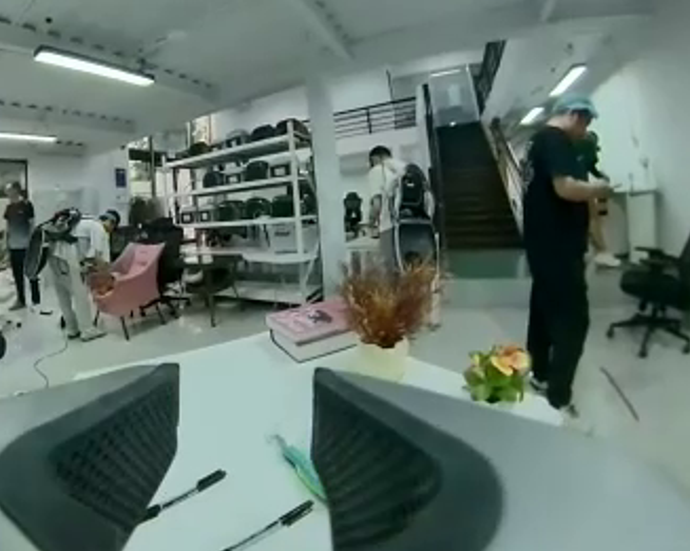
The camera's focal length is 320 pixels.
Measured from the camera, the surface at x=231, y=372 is 68.1 centimeters away.
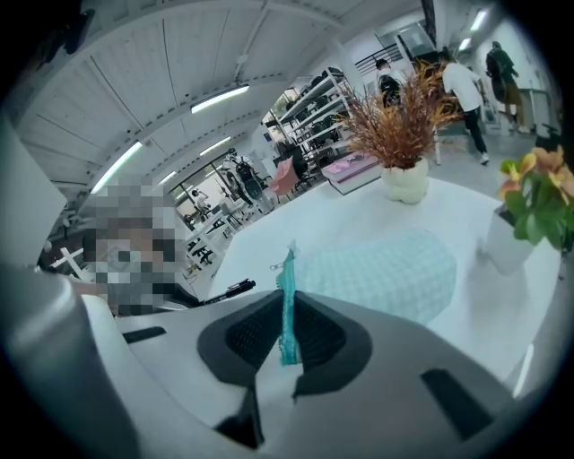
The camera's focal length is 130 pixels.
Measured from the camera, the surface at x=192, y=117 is 209.1 centimeters away.
